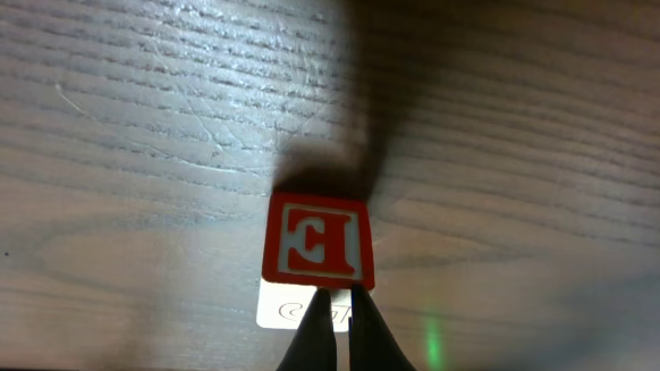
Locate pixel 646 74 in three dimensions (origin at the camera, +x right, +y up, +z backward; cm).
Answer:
(7.2, 2.5, -8.3)

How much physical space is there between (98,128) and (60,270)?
0.285 feet

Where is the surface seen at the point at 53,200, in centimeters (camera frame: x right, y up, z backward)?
(-8.6, -0.5, -11.3)

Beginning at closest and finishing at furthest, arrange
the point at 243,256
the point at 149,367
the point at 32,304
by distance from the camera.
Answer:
the point at 243,256, the point at 32,304, the point at 149,367

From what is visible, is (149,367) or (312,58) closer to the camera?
(312,58)

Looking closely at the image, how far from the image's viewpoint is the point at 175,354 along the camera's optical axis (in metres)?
0.224

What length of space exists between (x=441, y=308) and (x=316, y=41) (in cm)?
14.5

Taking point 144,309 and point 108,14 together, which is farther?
point 144,309

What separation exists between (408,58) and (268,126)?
38 millimetres

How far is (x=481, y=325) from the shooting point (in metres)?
0.194

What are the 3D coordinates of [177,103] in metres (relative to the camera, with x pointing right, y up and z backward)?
(-0.036, 0.020, -0.087)

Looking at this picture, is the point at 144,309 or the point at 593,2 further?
the point at 144,309

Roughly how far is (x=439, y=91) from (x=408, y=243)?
65 millimetres

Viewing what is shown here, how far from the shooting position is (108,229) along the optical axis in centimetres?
12.6

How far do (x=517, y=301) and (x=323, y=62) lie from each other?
15.2cm

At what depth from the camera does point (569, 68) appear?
0.266 feet

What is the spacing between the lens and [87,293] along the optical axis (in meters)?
0.162

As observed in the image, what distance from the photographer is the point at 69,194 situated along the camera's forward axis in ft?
0.366

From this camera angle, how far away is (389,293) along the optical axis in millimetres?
164

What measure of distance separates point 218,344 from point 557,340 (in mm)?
196

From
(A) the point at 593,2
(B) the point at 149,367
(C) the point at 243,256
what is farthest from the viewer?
(B) the point at 149,367

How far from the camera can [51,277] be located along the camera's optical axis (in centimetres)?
15.1

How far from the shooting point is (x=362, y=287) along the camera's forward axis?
8.8 cm
